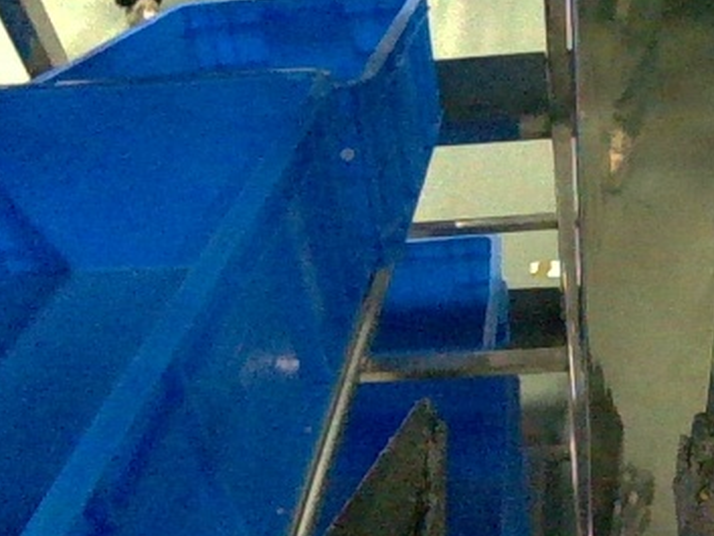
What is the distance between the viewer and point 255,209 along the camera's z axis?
417 mm

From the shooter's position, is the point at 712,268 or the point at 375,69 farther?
the point at 375,69

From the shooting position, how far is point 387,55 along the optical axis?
0.677 m

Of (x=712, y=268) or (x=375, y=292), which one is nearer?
(x=712, y=268)

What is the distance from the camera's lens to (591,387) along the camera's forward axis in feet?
0.725

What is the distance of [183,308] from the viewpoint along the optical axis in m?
0.352

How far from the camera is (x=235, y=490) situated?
38.9 centimetres

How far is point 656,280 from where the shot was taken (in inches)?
7.79

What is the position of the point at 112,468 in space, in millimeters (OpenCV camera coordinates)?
(-81, 67, 289)

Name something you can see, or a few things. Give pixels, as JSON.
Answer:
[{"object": "shelf", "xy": [664, 81]}]

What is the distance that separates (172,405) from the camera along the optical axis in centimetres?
32.9

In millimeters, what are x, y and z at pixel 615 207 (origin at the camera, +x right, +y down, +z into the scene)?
(61, -14, 185)

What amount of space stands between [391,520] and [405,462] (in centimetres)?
1.0

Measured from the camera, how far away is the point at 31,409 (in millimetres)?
579

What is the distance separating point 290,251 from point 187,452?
15.1 cm

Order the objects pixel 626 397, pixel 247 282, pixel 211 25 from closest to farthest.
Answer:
pixel 626 397 → pixel 247 282 → pixel 211 25

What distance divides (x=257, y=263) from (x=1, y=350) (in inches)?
12.08

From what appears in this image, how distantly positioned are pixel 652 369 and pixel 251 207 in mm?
250
